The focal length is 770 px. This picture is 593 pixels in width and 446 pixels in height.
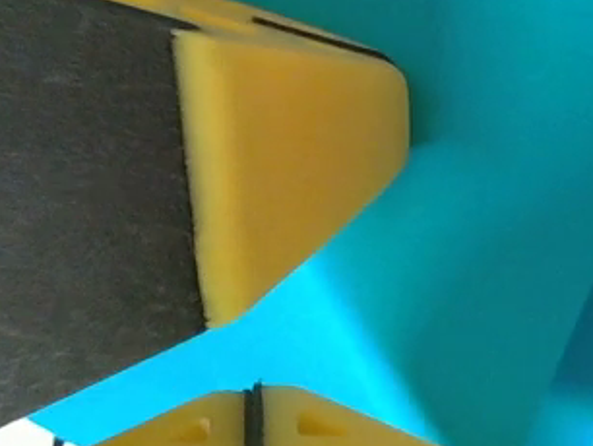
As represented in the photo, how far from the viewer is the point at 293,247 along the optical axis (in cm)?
9.5

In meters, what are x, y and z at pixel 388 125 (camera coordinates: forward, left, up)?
(0.106, -0.013, 0.014)

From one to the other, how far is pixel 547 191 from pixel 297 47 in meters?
0.041

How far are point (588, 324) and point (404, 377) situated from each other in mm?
30

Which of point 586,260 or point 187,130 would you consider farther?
point 586,260

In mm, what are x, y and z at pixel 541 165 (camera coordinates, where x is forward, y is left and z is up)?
(106, -33, 8)

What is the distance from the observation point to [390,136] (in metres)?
0.107

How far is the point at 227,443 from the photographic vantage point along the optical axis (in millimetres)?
78

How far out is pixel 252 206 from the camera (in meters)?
0.088

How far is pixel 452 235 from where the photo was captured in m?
0.116

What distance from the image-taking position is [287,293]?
0.441ft

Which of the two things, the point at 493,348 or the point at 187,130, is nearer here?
the point at 187,130

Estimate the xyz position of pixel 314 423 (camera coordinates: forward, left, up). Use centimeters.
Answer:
(8.3, -0.2, -2.1)

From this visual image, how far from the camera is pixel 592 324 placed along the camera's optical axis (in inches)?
4.25

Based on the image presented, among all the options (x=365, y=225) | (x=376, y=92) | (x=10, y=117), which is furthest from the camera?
(x=365, y=225)

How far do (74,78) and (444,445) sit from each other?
3.24 inches

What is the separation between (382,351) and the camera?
0.127 m

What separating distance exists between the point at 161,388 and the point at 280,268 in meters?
0.074

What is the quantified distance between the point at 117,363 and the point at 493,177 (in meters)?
0.058

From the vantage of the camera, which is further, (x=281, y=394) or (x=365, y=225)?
(x=365, y=225)

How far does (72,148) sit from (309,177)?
0.029m

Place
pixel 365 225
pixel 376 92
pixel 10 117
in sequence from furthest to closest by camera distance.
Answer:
pixel 365 225 → pixel 376 92 → pixel 10 117

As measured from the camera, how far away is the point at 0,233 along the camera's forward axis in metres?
0.082
